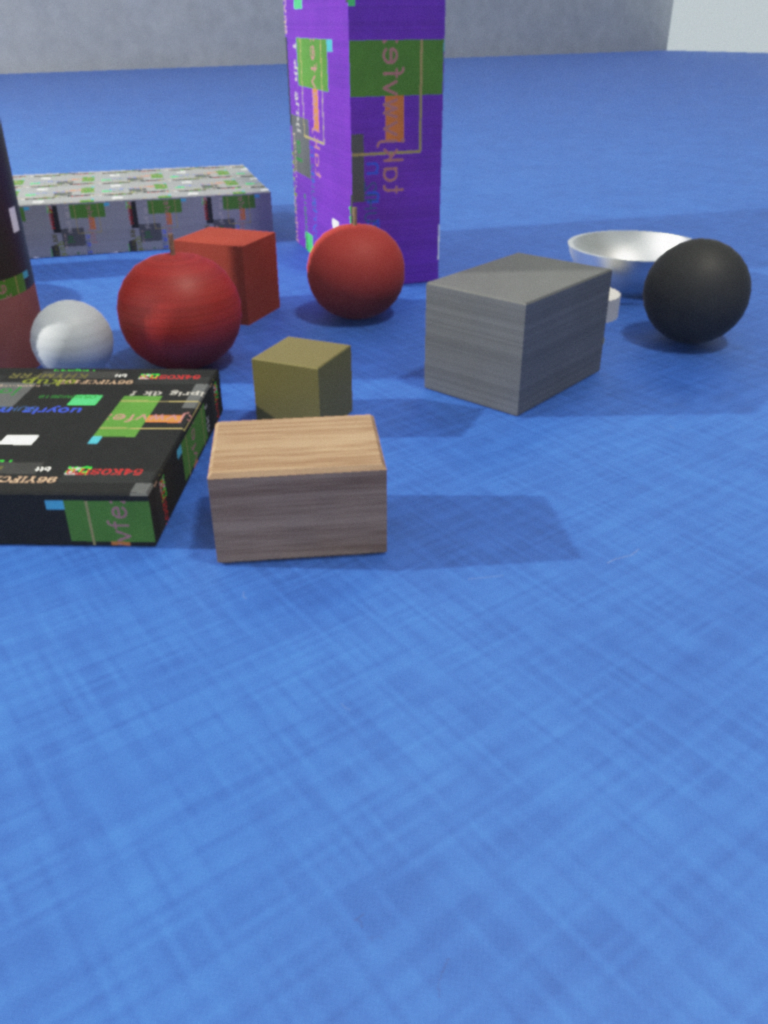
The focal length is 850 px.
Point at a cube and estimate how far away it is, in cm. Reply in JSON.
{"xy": [303, 380], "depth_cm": 36.6}
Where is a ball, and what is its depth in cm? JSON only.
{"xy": [697, 291], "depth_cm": 44.7}
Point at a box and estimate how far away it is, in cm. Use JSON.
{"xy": [515, 330], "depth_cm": 37.7}
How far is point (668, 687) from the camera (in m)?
0.23
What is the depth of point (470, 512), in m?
0.32
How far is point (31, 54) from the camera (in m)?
3.12
